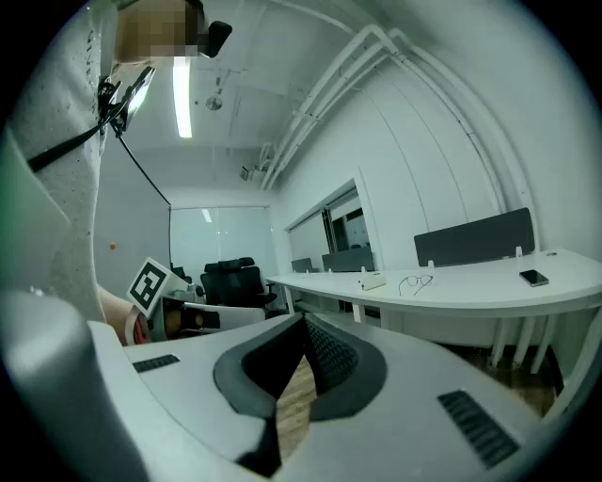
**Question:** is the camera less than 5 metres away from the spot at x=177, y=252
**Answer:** Yes.

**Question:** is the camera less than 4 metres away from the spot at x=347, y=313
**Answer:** Yes.

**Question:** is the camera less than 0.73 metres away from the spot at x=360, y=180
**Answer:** No.

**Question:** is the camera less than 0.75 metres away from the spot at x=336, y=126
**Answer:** No.

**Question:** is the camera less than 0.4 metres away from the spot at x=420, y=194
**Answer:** No.

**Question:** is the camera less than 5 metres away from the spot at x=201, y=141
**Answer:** Yes.

